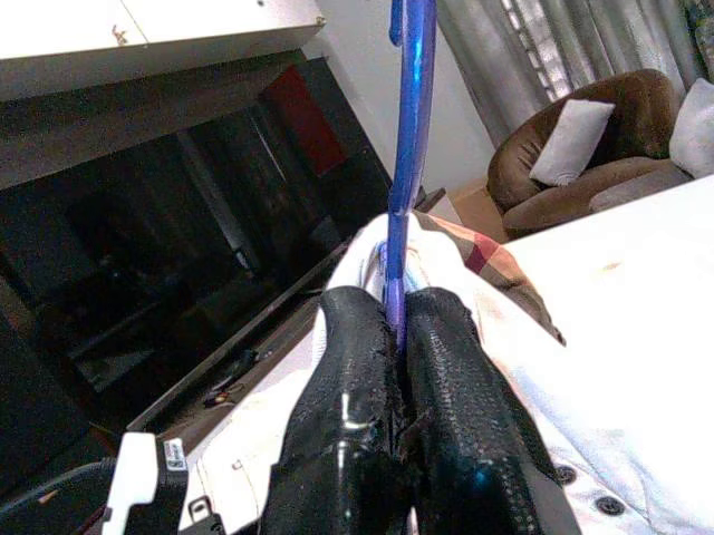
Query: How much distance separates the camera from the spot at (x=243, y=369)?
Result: 1254 millimeters or so.
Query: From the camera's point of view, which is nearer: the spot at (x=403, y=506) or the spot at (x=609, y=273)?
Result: The spot at (x=403, y=506) is nearer the lens.
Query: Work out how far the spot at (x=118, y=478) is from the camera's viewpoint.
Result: 189 millimeters from the camera.
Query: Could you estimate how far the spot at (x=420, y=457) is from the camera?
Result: Somewhere near 64 millimeters.
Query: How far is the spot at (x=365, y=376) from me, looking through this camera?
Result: Somewhere near 65 millimeters.
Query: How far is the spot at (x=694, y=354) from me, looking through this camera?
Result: The camera is 325 millimeters from the spot at (x=694, y=354).
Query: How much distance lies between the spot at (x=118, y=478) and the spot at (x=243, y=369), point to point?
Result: approx 1108 millimeters
